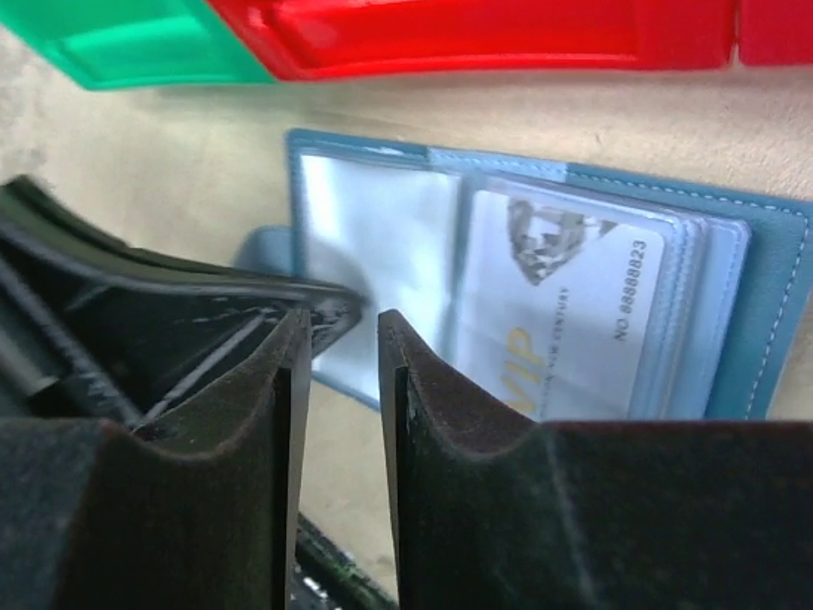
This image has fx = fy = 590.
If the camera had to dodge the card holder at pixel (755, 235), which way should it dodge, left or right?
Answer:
Left
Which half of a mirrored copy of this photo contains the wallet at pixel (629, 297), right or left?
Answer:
Left
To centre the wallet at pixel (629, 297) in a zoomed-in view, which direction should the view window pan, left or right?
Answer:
Right
